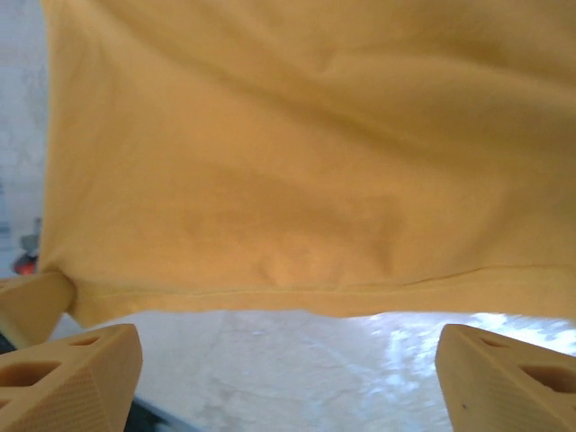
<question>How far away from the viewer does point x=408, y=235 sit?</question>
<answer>16 cm</answer>
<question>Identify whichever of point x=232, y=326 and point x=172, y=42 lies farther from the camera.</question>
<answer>point x=232, y=326</answer>
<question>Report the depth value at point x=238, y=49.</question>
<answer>20 cm</answer>
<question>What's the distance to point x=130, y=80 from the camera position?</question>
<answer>23 cm</answer>
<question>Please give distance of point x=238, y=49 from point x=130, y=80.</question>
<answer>8 cm</answer>
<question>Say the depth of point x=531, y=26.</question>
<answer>13 cm</answer>
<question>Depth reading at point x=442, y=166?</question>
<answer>15 cm</answer>
